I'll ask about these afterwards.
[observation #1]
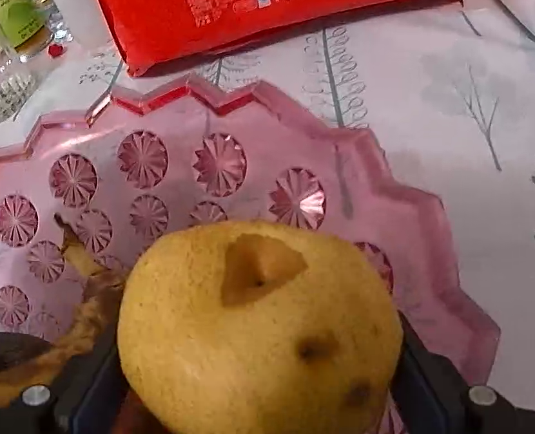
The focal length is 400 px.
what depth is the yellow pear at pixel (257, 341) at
7.5 cm
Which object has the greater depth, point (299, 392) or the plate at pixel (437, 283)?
the plate at pixel (437, 283)
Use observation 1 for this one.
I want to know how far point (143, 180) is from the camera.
19.6 cm
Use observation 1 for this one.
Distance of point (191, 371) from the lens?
7.3 cm
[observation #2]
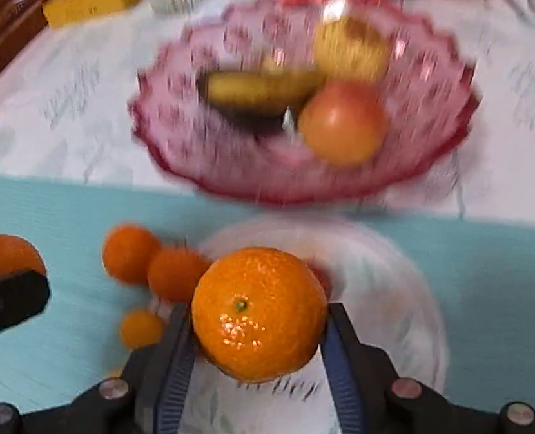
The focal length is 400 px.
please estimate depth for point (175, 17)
51.3 cm
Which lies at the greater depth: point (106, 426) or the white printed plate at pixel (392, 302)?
the white printed plate at pixel (392, 302)
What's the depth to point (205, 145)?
31.3 cm
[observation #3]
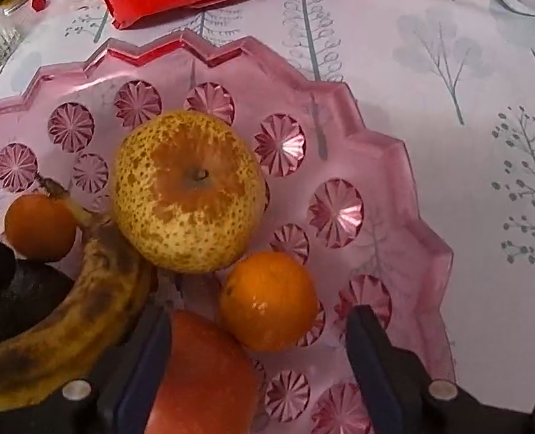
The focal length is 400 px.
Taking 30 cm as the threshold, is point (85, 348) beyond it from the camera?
no
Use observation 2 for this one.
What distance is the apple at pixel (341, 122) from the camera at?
26.6 cm
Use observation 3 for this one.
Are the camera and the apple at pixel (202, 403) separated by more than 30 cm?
no
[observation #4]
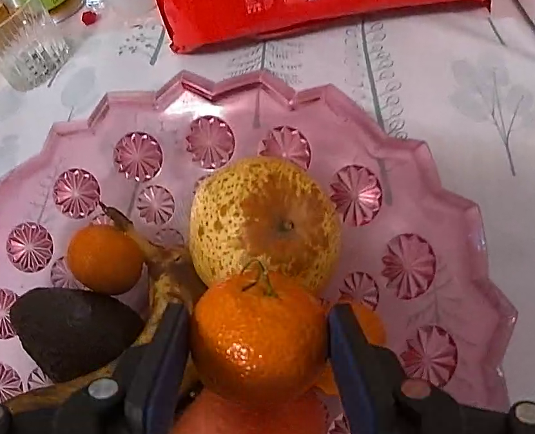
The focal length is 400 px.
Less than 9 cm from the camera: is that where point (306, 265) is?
no
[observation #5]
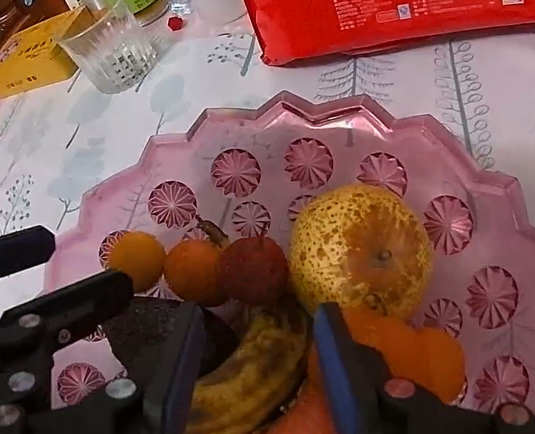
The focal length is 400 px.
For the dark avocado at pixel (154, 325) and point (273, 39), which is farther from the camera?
point (273, 39)
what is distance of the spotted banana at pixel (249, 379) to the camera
15.3 cm
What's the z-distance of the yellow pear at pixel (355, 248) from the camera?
15.8 cm
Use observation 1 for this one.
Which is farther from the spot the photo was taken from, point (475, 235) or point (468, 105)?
point (468, 105)
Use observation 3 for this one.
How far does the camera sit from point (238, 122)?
19.3 cm
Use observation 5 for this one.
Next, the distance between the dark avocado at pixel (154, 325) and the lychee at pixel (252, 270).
5.6 cm
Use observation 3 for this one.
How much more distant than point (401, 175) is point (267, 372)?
2.2 cm
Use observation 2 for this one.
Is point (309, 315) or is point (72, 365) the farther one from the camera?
point (72, 365)
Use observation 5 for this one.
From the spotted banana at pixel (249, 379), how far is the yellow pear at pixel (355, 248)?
7.0 cm
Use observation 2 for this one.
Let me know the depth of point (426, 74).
30.6 cm
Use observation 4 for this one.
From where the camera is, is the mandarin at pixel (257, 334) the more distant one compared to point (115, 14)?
no
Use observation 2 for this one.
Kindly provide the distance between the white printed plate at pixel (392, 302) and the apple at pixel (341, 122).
12.7 cm
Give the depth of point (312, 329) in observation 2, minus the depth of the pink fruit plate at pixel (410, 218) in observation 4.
-6.5 cm
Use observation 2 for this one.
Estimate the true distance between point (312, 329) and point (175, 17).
54.0 cm
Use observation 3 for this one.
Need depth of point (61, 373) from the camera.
12.2 cm
